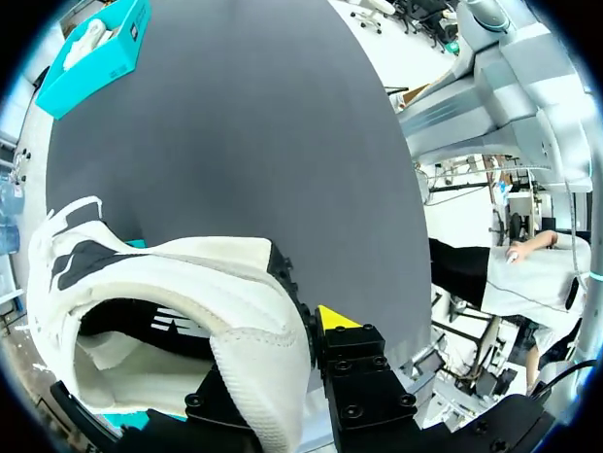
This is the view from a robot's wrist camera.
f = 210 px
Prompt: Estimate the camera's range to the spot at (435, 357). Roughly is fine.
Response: Roughly 114 cm.

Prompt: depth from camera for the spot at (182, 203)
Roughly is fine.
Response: Around 32 cm.

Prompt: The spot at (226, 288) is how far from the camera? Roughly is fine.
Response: Roughly 7 cm from the viewpoint.

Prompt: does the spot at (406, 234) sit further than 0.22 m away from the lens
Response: yes

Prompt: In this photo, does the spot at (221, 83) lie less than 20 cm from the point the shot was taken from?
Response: no

